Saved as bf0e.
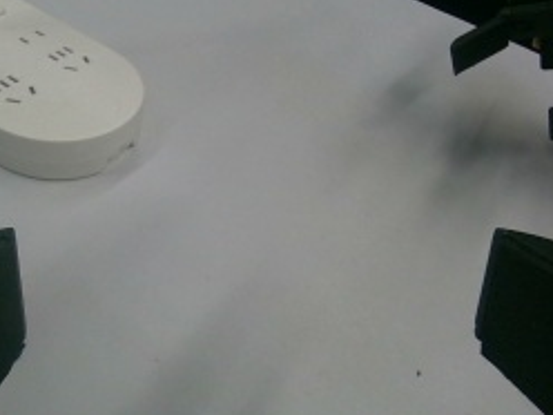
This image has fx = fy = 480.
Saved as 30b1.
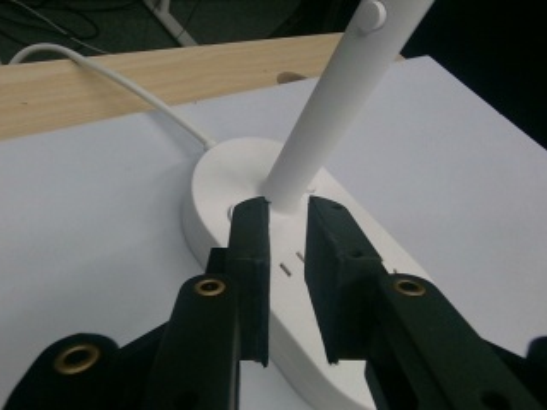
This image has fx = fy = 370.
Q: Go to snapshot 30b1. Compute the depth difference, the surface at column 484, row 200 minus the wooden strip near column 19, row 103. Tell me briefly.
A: Roughly 10.2 cm.
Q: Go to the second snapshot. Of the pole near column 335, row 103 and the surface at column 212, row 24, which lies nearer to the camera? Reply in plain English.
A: The pole near column 335, row 103, by the look of it.
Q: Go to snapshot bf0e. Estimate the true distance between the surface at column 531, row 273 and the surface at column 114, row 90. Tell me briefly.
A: Just about 24.3 cm.
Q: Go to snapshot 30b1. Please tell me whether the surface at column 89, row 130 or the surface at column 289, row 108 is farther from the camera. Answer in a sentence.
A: The surface at column 289, row 108 is further away.
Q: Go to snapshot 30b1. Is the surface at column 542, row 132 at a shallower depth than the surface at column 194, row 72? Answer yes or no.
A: No
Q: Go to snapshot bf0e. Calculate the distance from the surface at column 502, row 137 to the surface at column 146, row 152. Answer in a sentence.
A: My estimate is 29.0 cm.
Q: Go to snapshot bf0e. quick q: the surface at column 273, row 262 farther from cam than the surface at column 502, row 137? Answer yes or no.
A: No
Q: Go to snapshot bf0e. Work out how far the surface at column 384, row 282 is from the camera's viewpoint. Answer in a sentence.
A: Its depth is about 27.9 cm.
